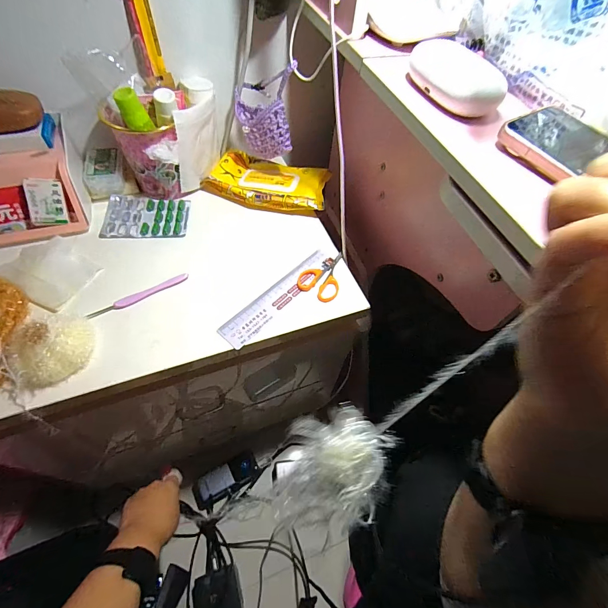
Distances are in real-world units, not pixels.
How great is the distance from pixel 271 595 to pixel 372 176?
78.5 centimetres

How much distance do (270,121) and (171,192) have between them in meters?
0.191

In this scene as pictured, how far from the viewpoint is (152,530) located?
0.423 m

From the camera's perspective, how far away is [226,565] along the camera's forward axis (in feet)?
2.094

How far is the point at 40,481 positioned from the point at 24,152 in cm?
53.0

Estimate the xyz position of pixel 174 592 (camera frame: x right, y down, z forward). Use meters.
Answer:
(-0.153, 0.339, 0.386)

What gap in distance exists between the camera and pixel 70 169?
17.65 inches

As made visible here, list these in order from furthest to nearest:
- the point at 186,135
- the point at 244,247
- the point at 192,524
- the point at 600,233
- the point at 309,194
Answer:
the point at 192,524 > the point at 244,247 > the point at 309,194 > the point at 186,135 > the point at 600,233

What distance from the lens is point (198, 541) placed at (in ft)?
2.212

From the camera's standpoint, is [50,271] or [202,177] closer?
[50,271]

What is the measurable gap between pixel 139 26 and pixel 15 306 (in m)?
0.383

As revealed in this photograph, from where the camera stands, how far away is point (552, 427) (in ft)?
0.572

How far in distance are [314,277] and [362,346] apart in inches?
10.13

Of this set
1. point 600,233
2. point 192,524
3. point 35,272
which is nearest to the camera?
point 600,233

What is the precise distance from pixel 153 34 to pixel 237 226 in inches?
11.23

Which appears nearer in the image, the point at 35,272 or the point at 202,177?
the point at 35,272

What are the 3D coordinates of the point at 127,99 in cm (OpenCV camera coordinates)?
(-21.7, -25.2, 40.4)

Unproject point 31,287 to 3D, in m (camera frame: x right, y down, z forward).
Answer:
(-0.342, -0.021, 0.411)

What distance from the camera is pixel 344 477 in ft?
0.789

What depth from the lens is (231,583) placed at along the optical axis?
24.73 inches

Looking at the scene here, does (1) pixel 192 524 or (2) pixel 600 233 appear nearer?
(2) pixel 600 233

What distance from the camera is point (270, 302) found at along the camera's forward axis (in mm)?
434

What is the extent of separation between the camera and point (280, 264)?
63.3cm
